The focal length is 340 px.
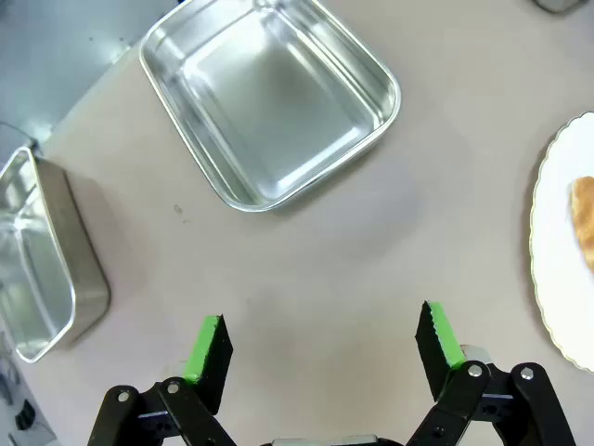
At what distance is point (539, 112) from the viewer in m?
0.214

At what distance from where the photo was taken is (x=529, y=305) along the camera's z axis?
0.676ft

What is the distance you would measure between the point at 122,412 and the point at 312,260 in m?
0.173

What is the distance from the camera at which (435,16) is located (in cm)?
23.5

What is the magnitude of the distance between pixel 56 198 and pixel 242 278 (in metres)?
0.187

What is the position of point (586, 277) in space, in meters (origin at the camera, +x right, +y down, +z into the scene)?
(0.224, 0.038, 0.189)

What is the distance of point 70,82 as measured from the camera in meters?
1.388

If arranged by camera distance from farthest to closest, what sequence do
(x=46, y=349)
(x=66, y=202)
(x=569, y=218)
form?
(x=66, y=202), (x=46, y=349), (x=569, y=218)

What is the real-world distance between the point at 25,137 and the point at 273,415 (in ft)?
7.000

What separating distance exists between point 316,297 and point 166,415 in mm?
157

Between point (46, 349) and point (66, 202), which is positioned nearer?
point (46, 349)

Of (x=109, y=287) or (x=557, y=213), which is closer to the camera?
(x=557, y=213)

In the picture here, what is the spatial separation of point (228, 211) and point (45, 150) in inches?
9.78

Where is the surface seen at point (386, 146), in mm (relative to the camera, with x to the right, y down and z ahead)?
(65, -60, 235)

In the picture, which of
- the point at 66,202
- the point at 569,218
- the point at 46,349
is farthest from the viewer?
the point at 66,202

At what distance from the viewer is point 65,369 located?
10.76 inches

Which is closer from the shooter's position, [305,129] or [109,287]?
[305,129]

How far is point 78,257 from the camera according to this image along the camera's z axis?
0.240 meters

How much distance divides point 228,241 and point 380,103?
15.0 cm

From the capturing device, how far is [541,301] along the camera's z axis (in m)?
0.193

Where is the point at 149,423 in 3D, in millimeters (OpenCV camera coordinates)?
(-47, 62, 87)

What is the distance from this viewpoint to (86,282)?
23.5cm

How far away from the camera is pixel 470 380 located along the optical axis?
0.279ft
